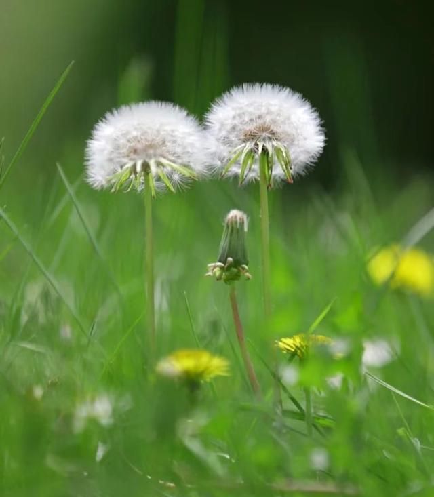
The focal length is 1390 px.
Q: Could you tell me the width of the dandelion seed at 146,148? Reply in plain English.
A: I'd say 0.044 m.
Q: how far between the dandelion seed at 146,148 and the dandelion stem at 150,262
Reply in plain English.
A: approx 0.042 m
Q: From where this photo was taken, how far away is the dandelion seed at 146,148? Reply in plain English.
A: It's roughly 0.497 m from the lens.
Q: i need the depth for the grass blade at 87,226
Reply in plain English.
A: 0.553 m from the camera.
